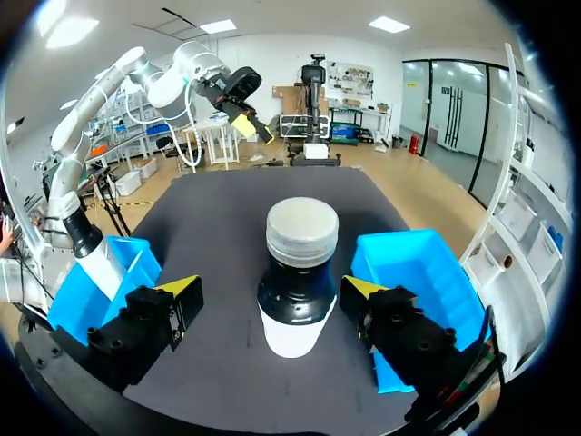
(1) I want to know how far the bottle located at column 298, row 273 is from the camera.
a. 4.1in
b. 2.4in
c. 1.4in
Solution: a.
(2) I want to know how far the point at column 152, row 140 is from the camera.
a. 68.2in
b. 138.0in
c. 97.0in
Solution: b.
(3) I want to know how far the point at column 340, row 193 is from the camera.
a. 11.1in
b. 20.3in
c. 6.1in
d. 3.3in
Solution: b.
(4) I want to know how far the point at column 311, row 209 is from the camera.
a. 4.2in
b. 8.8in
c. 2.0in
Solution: a.
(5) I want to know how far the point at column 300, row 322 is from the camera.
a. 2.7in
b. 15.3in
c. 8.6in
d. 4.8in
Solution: d.
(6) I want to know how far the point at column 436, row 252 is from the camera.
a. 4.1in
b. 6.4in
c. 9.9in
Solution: c.
